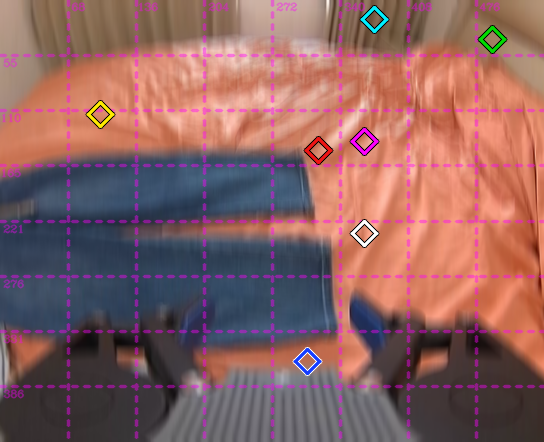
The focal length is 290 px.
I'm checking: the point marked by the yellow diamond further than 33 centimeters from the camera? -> yes
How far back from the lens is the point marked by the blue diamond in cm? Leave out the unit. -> 37.9
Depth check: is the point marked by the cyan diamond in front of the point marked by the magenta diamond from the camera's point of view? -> no
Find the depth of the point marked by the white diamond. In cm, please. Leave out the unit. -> 51.8
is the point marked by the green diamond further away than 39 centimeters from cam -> yes
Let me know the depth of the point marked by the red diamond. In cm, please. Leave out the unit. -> 65.5
